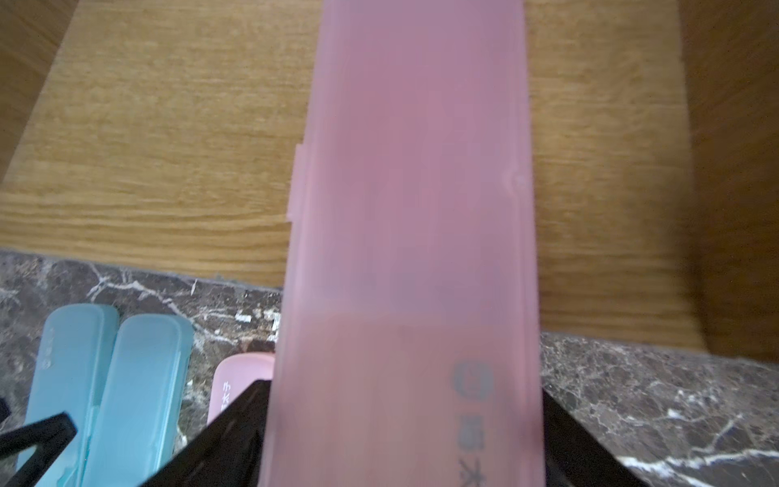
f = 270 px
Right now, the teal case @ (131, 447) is 31.7 cm from the gripper tips.
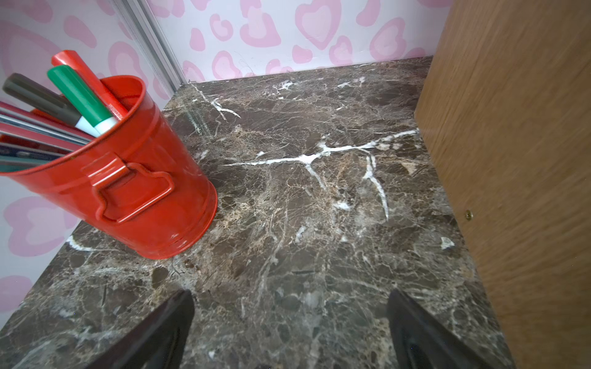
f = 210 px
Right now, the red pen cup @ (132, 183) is 11.5 cm from the gripper tips.
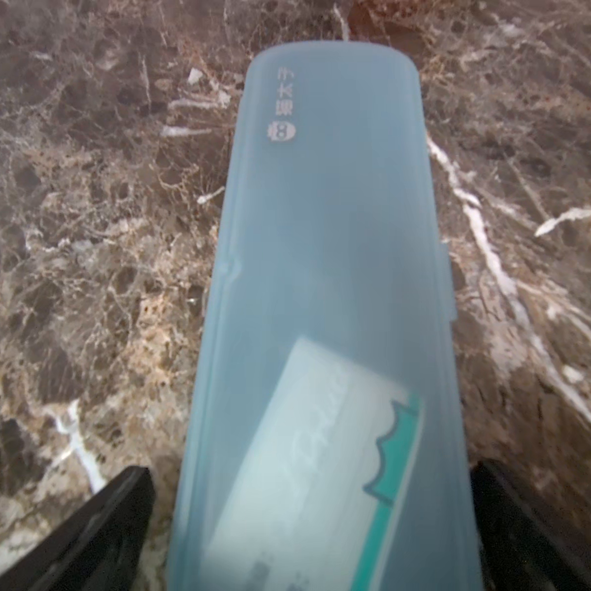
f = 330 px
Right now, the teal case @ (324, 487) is 1.4 cm from the gripper tips.
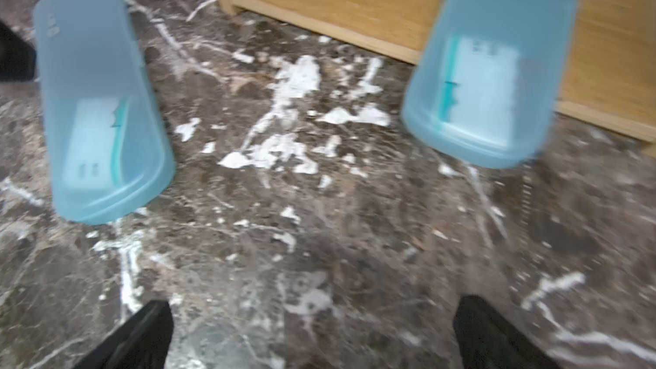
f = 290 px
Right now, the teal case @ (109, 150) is 17.8 cm from the gripper tips.
